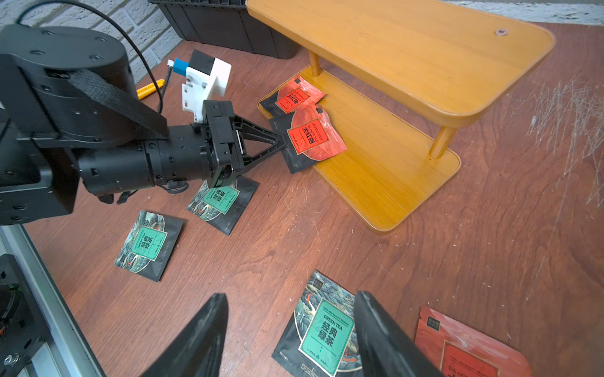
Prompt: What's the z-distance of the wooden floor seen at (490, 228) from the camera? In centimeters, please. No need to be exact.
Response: 23 centimeters

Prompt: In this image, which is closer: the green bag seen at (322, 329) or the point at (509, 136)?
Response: the green bag seen at (322, 329)

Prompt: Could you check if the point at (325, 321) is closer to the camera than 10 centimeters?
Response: no

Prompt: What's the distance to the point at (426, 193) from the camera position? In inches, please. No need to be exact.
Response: 10 inches

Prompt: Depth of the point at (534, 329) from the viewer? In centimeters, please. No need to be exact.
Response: 18 centimeters

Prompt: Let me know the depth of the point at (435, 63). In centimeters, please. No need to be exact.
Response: 15 centimeters

